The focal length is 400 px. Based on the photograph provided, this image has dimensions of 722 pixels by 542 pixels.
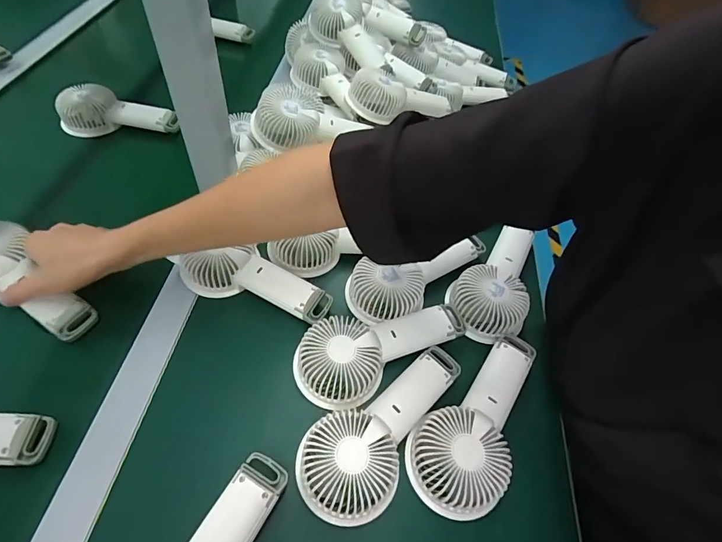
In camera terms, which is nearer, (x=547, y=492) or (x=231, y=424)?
(x=547, y=492)

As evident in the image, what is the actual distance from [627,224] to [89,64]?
1223 millimetres

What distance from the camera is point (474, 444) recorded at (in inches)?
13.58

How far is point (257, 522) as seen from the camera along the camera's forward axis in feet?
1.01

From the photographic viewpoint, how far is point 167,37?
1.146 feet

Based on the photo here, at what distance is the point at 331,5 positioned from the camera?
601 millimetres

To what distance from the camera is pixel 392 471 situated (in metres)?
0.34

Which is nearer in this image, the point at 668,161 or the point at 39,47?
the point at 668,161

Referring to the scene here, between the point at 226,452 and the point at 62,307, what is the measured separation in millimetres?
245

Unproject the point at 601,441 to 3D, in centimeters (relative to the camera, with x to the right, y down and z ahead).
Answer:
(17.2, 12.2, 29.3)

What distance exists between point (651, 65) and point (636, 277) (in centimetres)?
11.9

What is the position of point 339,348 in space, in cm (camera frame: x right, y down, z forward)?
(-2.1, 7.4, 38.0)

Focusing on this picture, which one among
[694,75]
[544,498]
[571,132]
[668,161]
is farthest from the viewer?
[544,498]

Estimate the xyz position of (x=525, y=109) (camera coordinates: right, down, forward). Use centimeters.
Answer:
(10.0, -10.0, 24.5)

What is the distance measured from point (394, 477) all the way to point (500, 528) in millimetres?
114

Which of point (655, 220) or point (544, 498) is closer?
point (655, 220)

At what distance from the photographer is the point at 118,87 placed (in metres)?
1.04

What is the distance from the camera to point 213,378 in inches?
19.59

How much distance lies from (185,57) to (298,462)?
0.38m

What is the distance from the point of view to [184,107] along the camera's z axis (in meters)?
0.40

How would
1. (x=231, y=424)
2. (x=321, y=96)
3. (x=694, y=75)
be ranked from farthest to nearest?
(x=321, y=96), (x=231, y=424), (x=694, y=75)

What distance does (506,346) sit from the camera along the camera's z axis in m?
0.41

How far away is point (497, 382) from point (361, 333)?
0.456 feet
